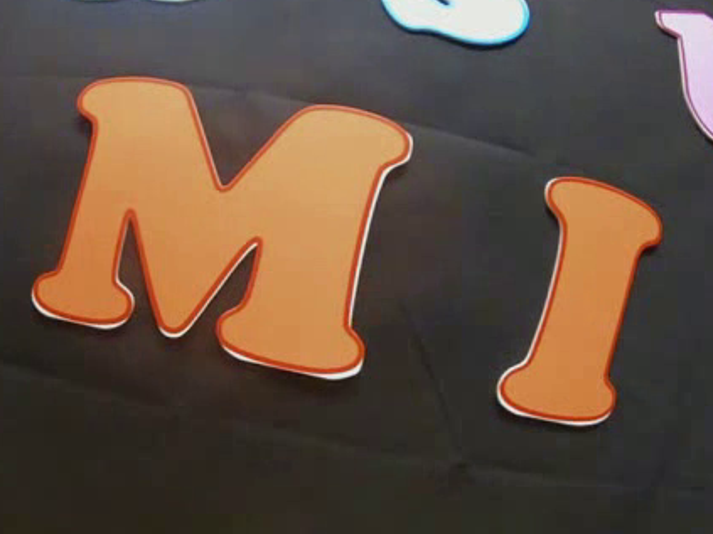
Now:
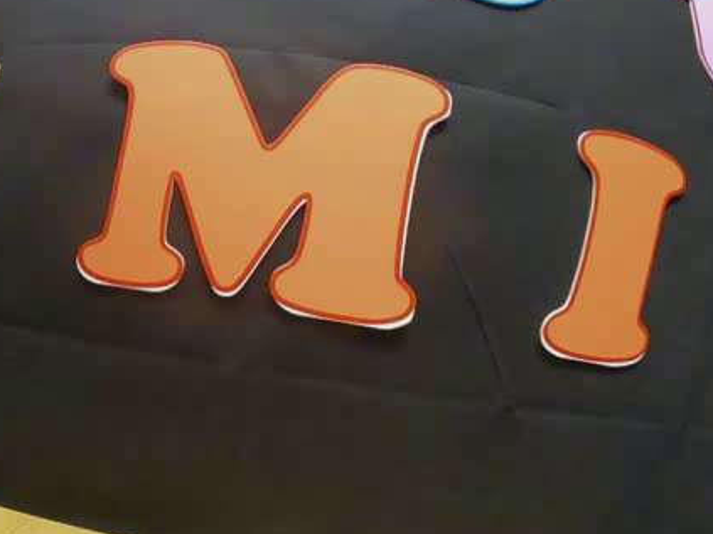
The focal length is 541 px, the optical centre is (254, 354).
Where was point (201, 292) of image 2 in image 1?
[149, 331]
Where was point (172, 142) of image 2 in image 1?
[130, 179]
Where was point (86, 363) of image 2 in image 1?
[36, 394]
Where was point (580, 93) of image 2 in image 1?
[552, 137]
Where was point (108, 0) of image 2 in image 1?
[86, 33]
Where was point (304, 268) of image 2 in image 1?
[251, 313]
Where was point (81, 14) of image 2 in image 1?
[59, 46]
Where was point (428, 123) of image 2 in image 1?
[386, 168]
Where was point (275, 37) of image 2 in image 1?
[240, 76]
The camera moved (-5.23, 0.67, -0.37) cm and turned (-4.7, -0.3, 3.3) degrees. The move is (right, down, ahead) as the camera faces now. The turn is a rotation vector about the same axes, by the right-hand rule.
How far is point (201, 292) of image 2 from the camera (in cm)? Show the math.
Match in image 1: (149, 331)
Lens distortion: too large to triangulate
Depth by eye ≈ 53.5 cm
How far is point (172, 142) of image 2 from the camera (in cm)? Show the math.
Match in image 1: (130, 179)
Lens distortion: too large to triangulate
Depth by eye ≈ 50.3 cm
